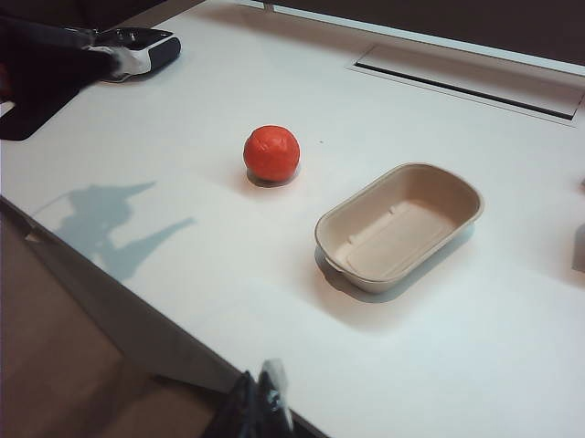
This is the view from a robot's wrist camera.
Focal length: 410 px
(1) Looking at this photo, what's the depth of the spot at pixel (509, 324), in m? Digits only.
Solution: 0.403
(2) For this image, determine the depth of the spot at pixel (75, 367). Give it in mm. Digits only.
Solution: 1231
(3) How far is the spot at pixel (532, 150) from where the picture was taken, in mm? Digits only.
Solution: 574
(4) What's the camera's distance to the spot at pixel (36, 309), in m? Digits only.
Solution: 1.387
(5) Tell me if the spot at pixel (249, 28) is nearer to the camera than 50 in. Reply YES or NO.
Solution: YES
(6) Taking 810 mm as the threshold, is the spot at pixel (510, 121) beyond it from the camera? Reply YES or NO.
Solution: NO
